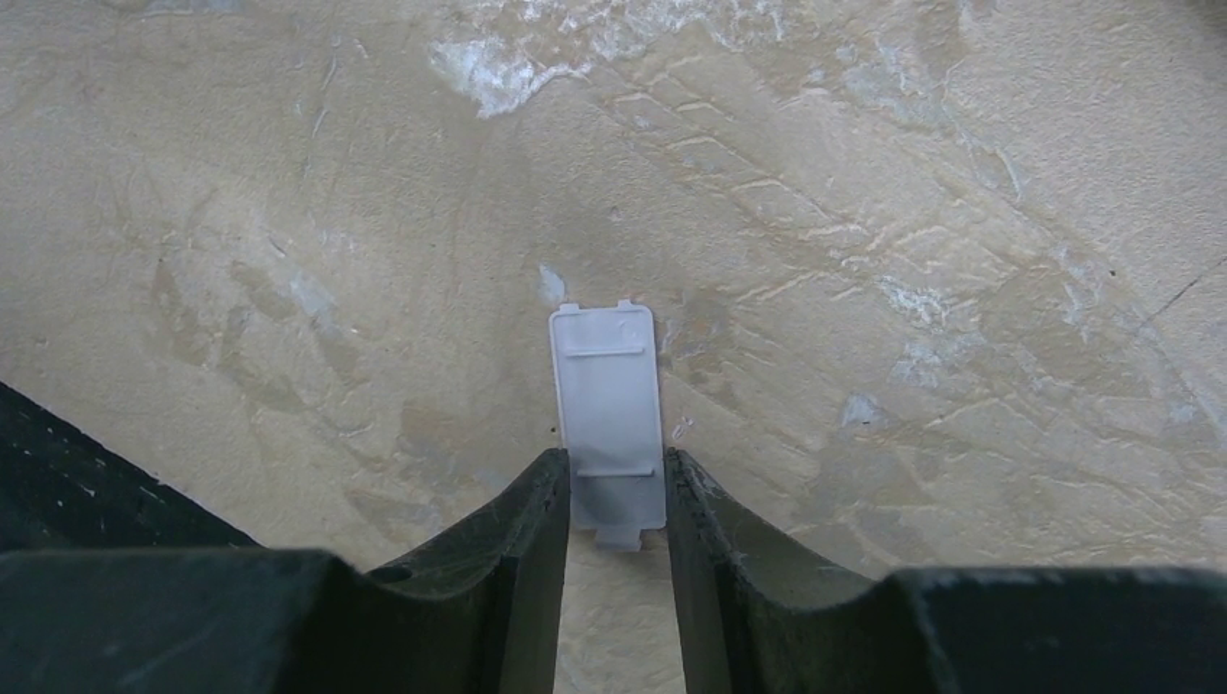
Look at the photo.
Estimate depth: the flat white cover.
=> 14.7 cm.
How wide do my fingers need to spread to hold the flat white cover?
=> 2.4 cm.
